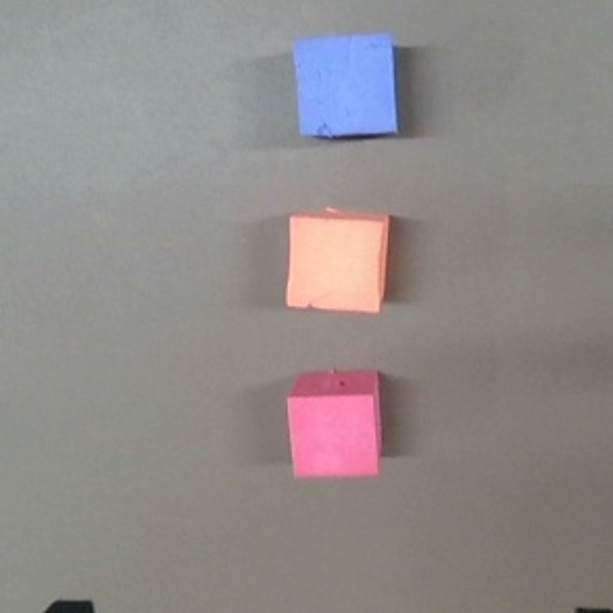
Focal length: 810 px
the purple block near x=345, y=69 distance from lens: 50.0 centimetres.
viewer distance to the orange block near x=340, y=247: 52.8 centimetres.
the pinkish-red block near x=330, y=403 span across: 6.3 centimetres.
the pinkish-red block near x=330, y=403 depth estimate: 55.4 centimetres.
